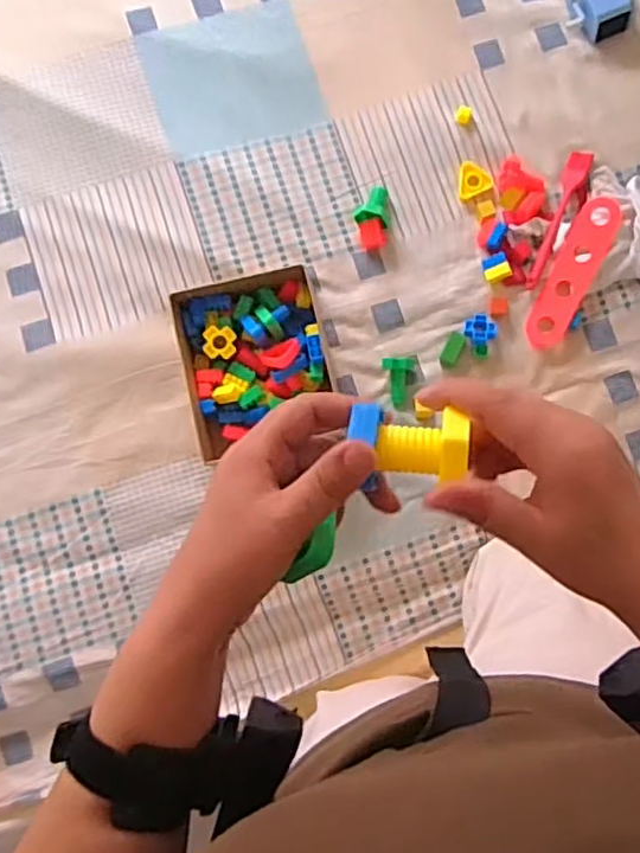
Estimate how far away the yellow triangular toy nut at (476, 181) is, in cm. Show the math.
Edge pixels: (467, 160), (467, 202)
True size parallel to the image plane ≈ 5.5 cm
Size in pixels = 202 - 160 = 42 px
Focal length ≈ 740 px
Distance from the camera = focal length * true size / size in pixels = 740 * 5.5 / 42 = 96.9 cm
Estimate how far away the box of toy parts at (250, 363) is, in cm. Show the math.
Edge pixels: (180, 290), (218, 459)
True size parallel to the image plane ≈ 21.3 cm
Size in pixels = sqrt((218 - 180)^2 + (459 - 290)^2) = 173 px
Distance from the camera = focal length * true size / size in pixels = 740 * 21.3 / 173 = 91.1 cm
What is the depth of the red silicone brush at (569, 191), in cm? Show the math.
Edge pixels: (580, 150), (535, 286)
True size parallel to the image plane ≈ 18.7 cm
Size in pixels = sqrt((580 - 535)^2 + (286 - 150)^2) = 143 px
Distance from the camera = focal length * true size / size in pixels = 740 * 18.7 / 143 = 96.8 cm
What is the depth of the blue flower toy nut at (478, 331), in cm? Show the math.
Edge pixels: (463, 328), (497, 328)
True size parallel to the image plane ≈ 4.4 cm
Size in pixels = 497 - 463 = 34 px
Distance from the camera = focal length * true size / size in pixels = 740 * 4.4 / 34 = 95.8 cm
